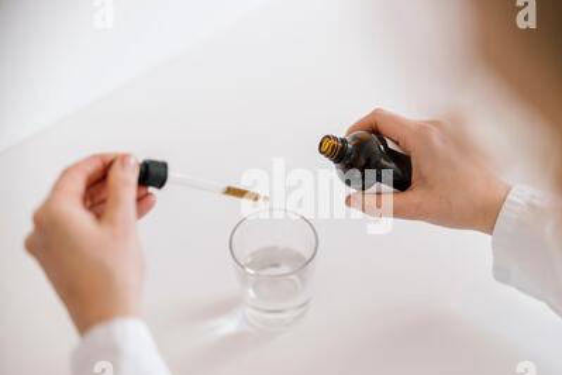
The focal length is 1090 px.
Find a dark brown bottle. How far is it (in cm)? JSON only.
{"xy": [365, 160], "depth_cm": 84.6}
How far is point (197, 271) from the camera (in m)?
0.882
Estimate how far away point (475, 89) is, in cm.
106.3
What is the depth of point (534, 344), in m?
0.851
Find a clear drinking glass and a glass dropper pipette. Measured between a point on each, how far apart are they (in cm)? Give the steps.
Clear drinking glass: pixel (275, 265), depth ≈ 86.1 cm
Glass dropper pipette: pixel (164, 175), depth ≈ 78.9 cm
Offset across the image ≈ 10.4 cm
Depth offset = 86.1 − 78.9 = 7.2 cm
Total distance = √(offset across the image² + depth offset²) = √(10.4² + 7.2²) = 12.6 cm
